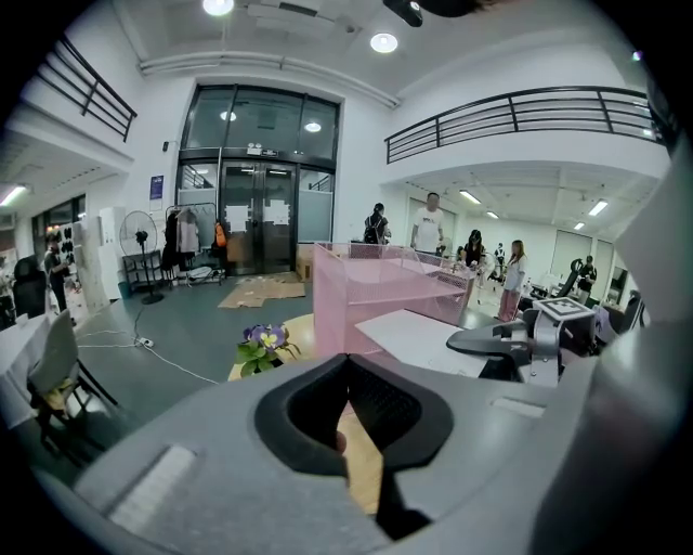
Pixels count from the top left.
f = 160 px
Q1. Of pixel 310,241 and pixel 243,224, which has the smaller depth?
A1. Pixel 243,224.

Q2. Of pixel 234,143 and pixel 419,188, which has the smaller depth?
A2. Pixel 234,143.

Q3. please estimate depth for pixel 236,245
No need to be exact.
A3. 3.0 metres.

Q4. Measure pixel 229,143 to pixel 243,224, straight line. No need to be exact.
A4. 1.7 metres.

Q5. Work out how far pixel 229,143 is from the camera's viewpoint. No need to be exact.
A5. 2.3 metres.

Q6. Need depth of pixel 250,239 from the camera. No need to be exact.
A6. 3.1 metres.

